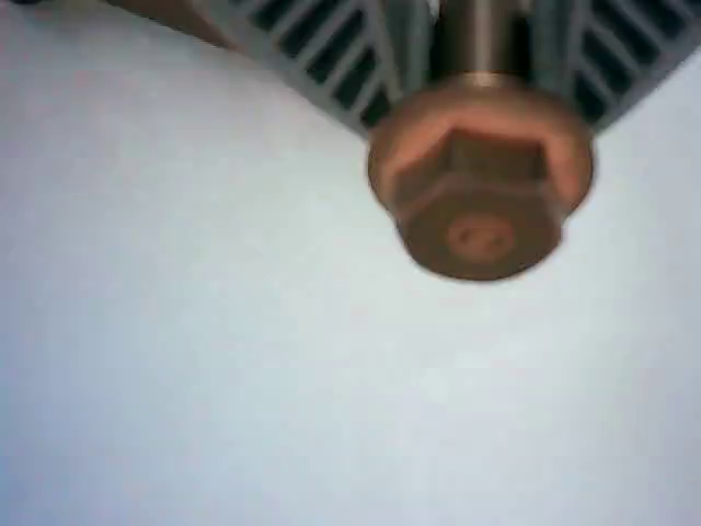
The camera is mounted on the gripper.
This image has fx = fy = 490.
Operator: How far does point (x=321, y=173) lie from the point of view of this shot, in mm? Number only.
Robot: 185
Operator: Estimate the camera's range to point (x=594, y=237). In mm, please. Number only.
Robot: 187
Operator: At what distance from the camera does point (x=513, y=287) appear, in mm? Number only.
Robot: 197
